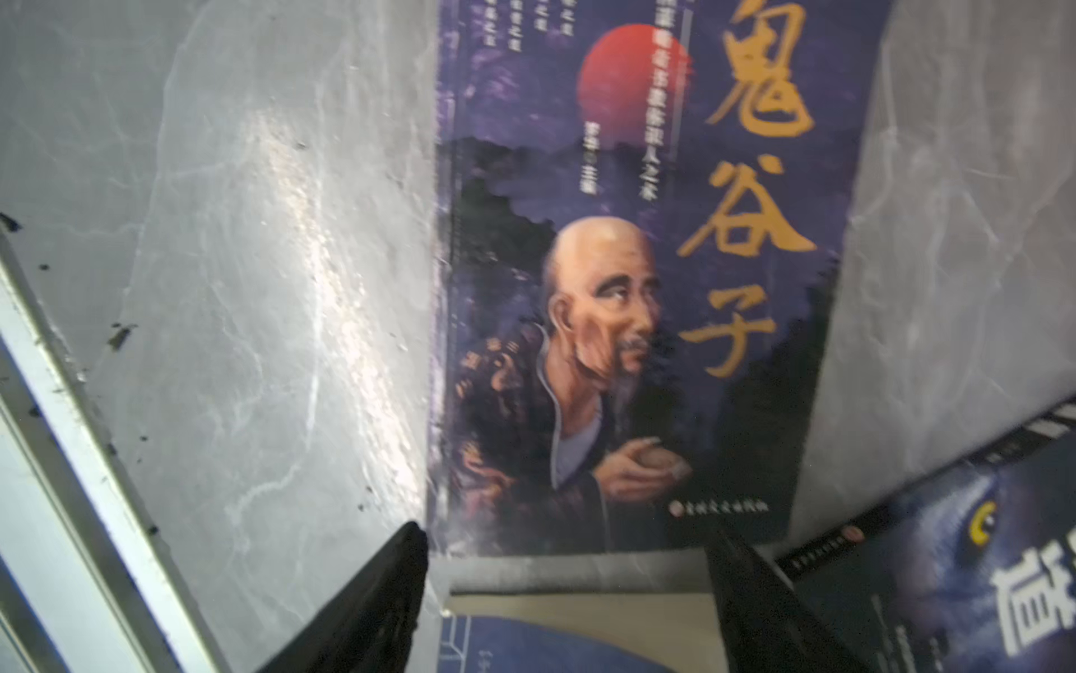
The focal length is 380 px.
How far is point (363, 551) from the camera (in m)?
0.147
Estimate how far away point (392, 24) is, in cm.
12.9
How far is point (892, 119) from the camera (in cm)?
16.6
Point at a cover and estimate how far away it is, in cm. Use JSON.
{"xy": [648, 146], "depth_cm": 13.3}
